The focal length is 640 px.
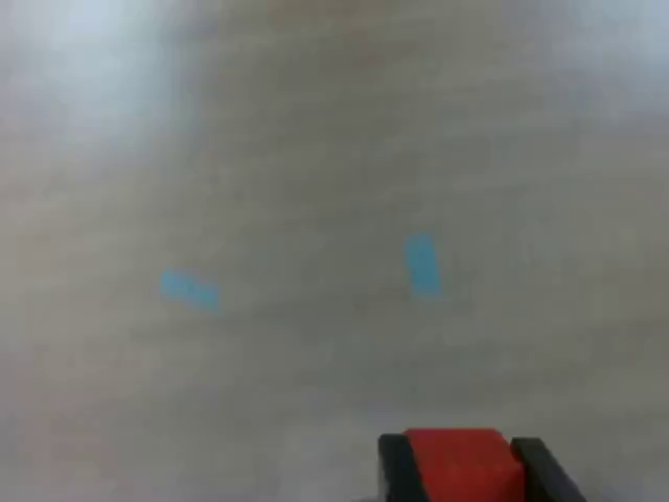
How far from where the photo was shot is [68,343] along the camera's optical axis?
25.8cm

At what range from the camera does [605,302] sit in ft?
0.856

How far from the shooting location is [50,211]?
0.246 meters

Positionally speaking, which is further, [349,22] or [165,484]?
[165,484]

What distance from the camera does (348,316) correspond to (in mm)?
259

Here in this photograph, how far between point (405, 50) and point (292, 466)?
0.175m

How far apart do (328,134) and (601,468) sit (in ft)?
0.603

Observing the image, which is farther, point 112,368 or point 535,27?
point 112,368

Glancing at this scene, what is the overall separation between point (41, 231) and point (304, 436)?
13.4 cm

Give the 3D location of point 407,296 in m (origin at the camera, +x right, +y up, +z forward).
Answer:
(0.030, -0.018, 0.258)

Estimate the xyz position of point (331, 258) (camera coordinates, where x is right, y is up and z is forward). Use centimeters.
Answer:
(-0.1, -0.2, 25.4)

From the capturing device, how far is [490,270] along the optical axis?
0.842 feet

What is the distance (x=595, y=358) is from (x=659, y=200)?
68 millimetres

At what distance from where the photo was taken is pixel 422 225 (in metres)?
0.252

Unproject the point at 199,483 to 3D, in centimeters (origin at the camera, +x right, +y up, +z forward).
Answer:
(-5.7, -9.8, 27.4)

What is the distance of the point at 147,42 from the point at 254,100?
4.3cm

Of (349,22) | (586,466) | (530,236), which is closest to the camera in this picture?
(349,22)

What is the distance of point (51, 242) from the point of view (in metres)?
0.249

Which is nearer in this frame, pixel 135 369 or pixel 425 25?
pixel 425 25

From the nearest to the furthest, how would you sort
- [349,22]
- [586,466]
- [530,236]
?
[349,22] < [530,236] < [586,466]

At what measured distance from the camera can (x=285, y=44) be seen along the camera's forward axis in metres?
0.235

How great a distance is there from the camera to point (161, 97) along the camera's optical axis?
23.8 centimetres
